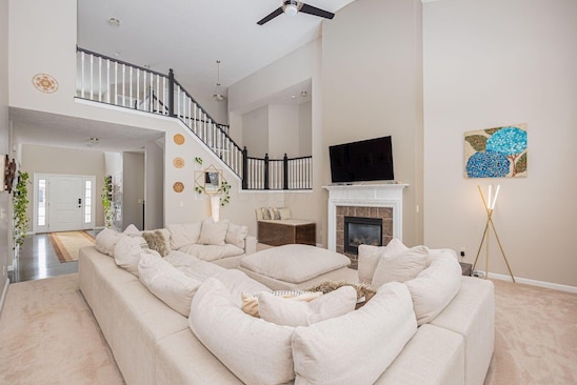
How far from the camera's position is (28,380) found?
215cm

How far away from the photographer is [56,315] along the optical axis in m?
3.24

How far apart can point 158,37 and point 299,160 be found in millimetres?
3994

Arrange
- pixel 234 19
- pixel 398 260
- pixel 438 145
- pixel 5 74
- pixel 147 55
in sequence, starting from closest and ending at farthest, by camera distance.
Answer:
pixel 398 260 < pixel 5 74 < pixel 438 145 < pixel 234 19 < pixel 147 55

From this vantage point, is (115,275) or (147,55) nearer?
(115,275)

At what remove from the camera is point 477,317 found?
174 centimetres

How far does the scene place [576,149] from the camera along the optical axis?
144 inches

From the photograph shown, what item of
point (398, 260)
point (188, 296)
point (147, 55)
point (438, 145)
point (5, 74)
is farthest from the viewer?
point (147, 55)

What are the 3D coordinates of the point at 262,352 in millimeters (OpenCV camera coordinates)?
(-89, 569, 1068)

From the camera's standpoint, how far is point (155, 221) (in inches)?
312

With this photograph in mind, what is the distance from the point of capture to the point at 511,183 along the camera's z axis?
13.6 ft

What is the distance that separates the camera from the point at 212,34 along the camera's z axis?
637 centimetres

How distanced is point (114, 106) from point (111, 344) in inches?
166

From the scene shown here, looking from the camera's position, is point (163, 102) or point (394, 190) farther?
point (163, 102)

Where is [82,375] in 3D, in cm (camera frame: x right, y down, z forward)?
(-145, 129, 219)

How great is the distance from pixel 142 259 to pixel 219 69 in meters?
6.92

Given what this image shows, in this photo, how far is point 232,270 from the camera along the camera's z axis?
306cm

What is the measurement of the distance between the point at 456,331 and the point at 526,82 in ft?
13.6

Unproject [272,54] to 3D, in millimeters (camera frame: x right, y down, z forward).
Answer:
(-371, -3292, 7137)

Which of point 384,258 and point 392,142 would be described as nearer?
point 384,258

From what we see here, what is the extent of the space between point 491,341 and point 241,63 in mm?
7560

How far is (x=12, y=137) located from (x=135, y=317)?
5.43 m

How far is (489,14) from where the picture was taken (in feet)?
14.1
